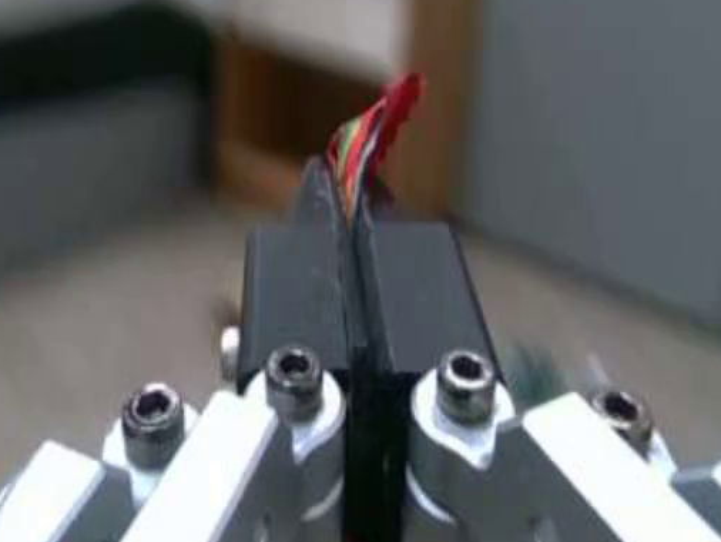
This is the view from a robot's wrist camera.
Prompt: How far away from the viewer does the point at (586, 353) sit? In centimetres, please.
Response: 122.3

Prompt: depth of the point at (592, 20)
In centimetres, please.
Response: 133.7

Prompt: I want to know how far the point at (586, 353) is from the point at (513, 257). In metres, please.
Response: 0.333

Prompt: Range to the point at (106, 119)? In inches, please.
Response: 42.2

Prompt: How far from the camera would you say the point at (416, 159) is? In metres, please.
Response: 1.323

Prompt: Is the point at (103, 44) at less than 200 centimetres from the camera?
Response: Yes.

